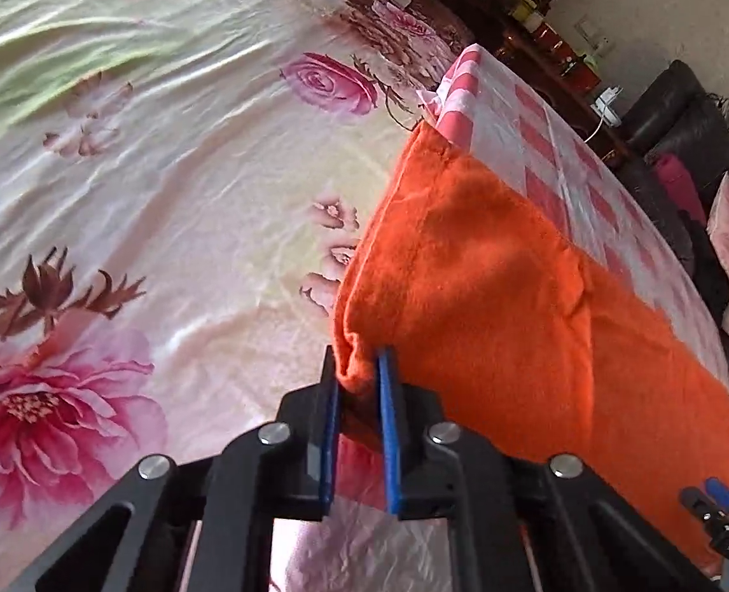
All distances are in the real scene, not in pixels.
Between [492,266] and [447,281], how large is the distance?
0.035m

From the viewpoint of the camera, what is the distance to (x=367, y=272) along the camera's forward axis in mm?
155

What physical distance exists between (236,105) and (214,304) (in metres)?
0.207

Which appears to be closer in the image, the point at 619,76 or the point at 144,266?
the point at 144,266

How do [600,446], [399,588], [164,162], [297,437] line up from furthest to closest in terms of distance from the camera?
1. [164,162]
2. [600,446]
3. [399,588]
4. [297,437]

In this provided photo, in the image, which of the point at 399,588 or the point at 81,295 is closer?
the point at 399,588

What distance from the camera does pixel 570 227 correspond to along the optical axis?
293 millimetres

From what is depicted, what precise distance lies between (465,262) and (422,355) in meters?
0.058

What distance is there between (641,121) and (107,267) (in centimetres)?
155.6

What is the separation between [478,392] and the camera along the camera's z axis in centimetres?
15.4

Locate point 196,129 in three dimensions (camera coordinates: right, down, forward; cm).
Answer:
(-14.5, -14.0, 29.2)

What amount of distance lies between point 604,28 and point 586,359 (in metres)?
1.517

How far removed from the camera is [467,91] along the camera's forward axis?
0.314 m

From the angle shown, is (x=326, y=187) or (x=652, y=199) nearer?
(x=326, y=187)

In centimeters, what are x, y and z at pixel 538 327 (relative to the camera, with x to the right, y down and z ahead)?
(9.2, 1.8, 19.3)

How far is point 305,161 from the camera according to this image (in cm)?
34.5

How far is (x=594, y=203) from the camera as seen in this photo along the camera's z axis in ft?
1.209

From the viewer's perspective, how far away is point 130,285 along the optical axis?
0.217 metres

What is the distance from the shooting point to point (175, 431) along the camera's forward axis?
0.197m

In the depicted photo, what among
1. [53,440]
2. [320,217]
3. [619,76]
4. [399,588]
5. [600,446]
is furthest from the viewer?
[619,76]

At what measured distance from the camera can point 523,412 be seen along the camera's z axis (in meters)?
0.162

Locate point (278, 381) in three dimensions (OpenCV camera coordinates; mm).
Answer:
(-55, 56, 246)

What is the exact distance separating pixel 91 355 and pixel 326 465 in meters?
0.186
